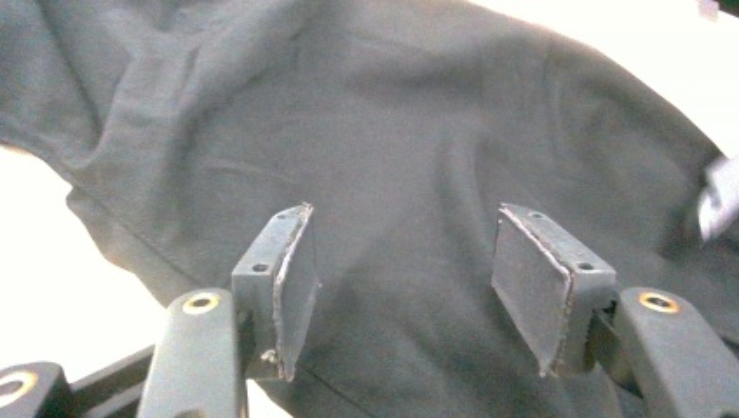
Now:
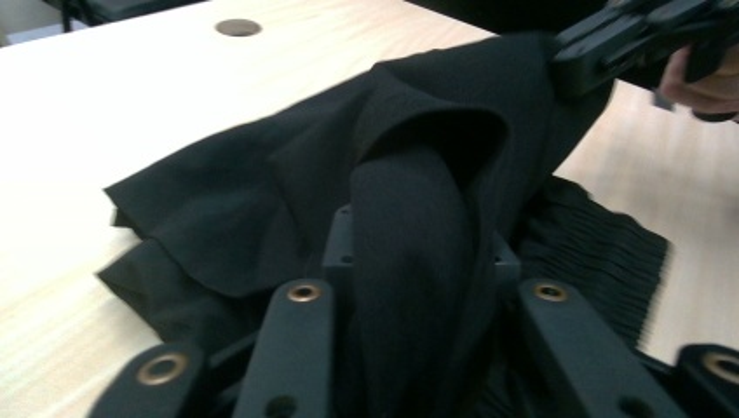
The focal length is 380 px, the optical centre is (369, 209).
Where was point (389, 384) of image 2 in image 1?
moved
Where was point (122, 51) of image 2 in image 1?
out of view
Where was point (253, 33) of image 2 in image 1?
out of view
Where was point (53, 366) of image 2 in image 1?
out of view
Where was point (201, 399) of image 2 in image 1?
on the gripper
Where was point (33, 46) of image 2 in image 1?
out of view
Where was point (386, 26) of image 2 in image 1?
out of view
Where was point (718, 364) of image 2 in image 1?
on the gripper
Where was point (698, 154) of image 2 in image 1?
out of view
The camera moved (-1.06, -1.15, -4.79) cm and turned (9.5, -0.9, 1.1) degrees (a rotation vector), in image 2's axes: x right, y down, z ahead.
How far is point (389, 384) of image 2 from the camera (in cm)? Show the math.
In image 1: it moved, so can't triangulate
Estimated depth ≈ 6.6 cm
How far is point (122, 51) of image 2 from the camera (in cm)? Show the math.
In image 1: out of view, so can't triangulate
Estimated depth ≈ 36.8 cm
